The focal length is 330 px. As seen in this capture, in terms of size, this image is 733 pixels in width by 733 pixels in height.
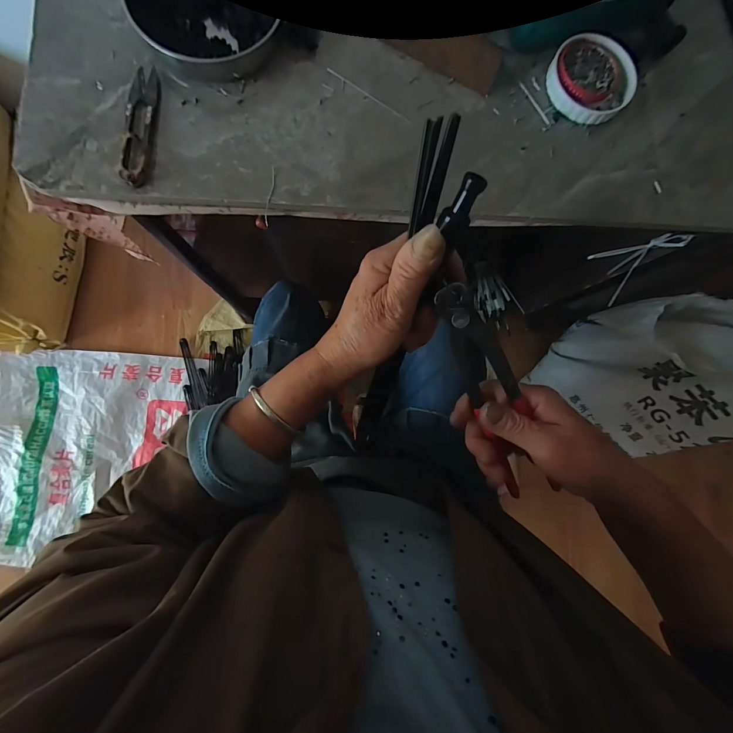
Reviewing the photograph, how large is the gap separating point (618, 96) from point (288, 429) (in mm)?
490

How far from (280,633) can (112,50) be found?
0.504 m

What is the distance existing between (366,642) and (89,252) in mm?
1322

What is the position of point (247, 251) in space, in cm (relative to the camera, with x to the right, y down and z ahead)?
(-33.7, -32.5, 94.2)

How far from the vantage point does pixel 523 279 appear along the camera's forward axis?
97.2 cm

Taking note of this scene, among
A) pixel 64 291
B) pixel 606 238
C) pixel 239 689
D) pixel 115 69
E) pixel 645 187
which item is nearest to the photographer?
pixel 239 689

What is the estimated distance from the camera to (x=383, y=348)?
0.232 m

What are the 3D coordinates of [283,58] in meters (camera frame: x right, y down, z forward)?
(-0.083, -0.308, 0.334)

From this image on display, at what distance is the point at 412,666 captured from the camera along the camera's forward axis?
159 mm

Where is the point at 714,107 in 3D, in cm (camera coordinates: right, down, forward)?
(38.5, -28.7, 36.9)

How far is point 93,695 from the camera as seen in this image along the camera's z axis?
107 millimetres

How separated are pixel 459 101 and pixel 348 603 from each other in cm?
45.4

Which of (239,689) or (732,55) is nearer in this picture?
(239,689)

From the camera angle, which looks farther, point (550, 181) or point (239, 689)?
point (550, 181)

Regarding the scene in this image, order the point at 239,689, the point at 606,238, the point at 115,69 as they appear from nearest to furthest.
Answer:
the point at 239,689 < the point at 115,69 < the point at 606,238

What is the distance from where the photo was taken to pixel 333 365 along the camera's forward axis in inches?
9.50

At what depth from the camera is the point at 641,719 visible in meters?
0.144

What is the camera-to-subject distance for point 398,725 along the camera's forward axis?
14.1cm

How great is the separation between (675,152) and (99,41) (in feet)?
1.967

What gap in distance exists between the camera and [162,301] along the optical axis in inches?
42.14

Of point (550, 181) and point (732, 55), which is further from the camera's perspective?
point (732, 55)

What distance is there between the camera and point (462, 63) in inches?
13.47

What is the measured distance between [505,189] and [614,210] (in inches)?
4.74
